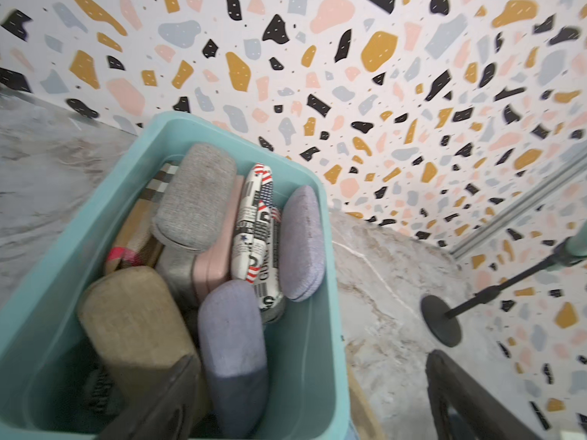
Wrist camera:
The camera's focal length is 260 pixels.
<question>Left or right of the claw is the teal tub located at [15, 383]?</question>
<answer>Left.</answer>
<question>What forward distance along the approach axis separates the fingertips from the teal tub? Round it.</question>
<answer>Approx. 3 cm.</answer>
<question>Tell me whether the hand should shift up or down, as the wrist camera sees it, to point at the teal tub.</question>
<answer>Down.</answer>
